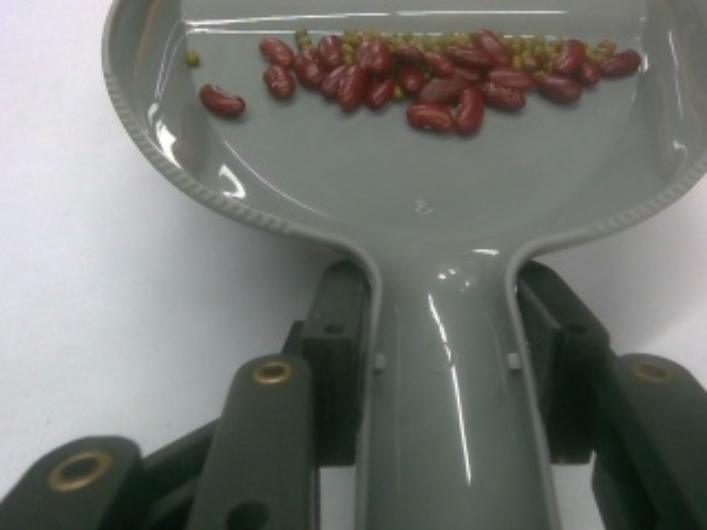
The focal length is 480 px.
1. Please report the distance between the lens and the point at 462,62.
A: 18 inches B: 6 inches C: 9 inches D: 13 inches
B
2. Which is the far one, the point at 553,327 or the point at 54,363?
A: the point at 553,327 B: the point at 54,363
B
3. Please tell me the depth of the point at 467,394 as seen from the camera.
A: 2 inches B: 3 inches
B
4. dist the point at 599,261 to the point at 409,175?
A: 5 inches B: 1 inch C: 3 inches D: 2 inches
C
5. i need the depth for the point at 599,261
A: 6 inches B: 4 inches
A
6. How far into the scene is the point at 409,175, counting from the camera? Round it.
5 inches
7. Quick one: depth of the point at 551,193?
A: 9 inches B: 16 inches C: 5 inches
C
